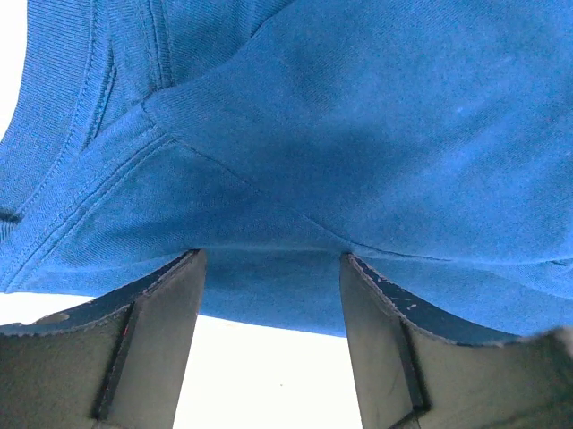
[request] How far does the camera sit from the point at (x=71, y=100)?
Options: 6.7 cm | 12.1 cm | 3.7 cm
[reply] 12.1 cm
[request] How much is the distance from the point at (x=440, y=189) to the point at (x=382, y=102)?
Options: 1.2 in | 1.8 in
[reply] 1.8 in
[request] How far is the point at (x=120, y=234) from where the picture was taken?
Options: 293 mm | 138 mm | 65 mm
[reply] 138 mm
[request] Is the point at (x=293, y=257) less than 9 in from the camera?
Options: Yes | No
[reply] Yes
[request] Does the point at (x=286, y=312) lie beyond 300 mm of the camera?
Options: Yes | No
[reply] No
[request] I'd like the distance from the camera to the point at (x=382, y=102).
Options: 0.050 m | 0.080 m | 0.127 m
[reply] 0.127 m
